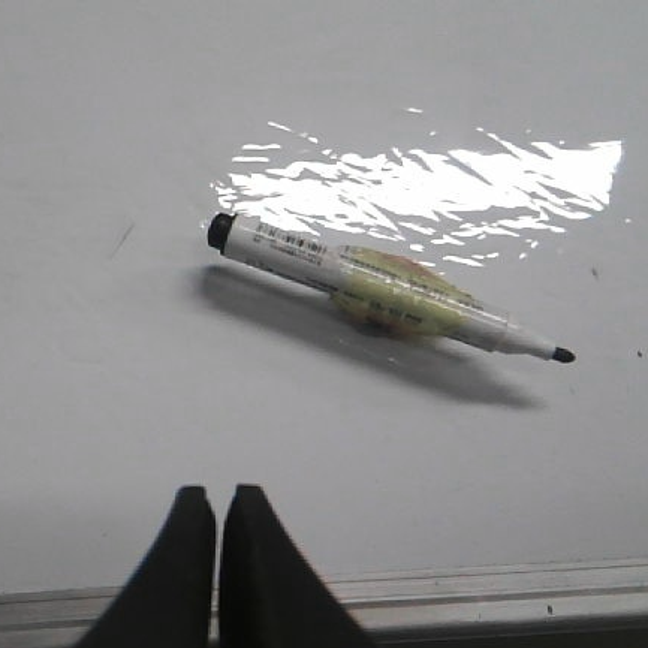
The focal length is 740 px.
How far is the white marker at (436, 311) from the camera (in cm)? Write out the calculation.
Physical size ≈ 13.1 cm
Endpoints: (210, 222), (569, 363)
Size in the image = √((569 − 210)² + (363 − 222)²) = 386 px
Depth = focal length × physical size ÷ size in the image = 740 × 13.1 ÷ 386 = 25.1 cm
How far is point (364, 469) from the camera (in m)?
0.255
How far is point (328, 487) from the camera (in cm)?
25.3
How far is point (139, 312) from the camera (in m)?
0.272
